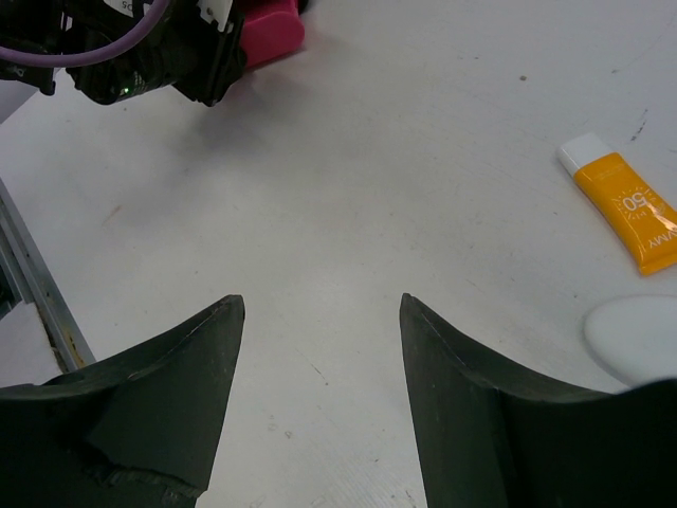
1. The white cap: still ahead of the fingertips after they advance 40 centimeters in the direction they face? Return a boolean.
false
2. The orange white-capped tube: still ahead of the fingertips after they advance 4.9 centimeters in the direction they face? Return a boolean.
true
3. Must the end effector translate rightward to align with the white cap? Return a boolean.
true
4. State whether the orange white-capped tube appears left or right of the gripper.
right
